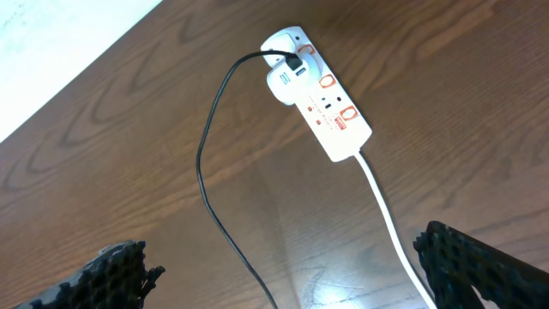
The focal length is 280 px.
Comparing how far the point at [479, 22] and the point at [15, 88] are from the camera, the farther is the point at [15, 88].
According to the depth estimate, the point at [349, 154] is 363 millimeters from the camera.
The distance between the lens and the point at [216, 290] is 438 millimeters.
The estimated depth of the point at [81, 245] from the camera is 530 millimeters.
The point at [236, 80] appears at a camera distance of 450 millimeters.
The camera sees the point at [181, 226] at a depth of 465 millimeters.
